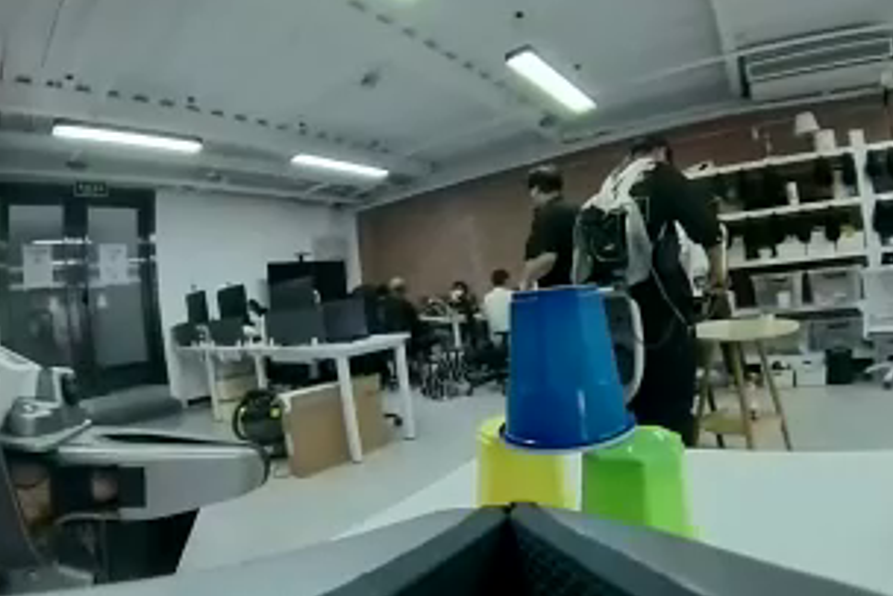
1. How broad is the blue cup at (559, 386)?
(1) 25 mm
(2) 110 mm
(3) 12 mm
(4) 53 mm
4
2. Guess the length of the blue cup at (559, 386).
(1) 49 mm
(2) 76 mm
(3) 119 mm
2
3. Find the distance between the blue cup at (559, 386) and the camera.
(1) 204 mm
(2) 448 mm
1
